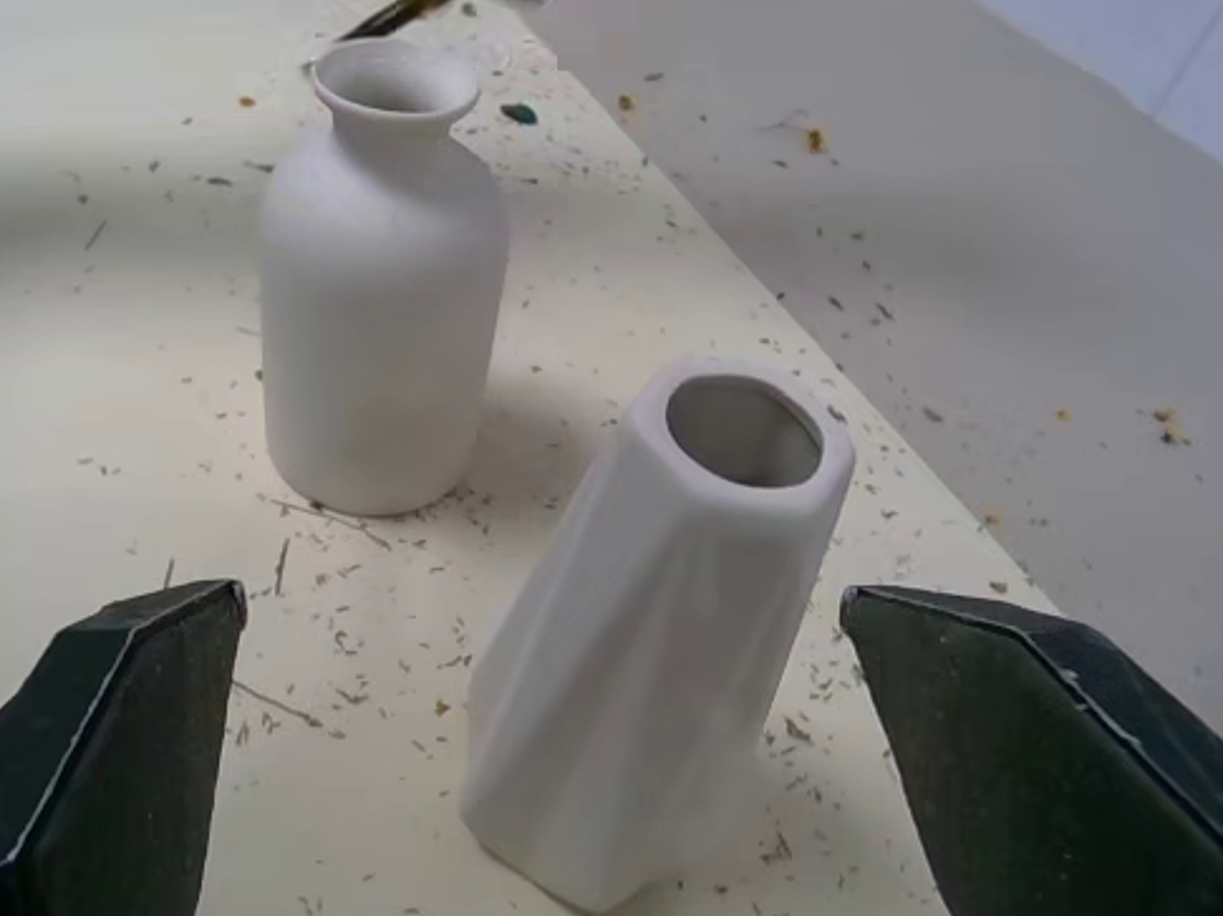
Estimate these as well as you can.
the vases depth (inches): 7.5
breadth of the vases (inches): 2.2
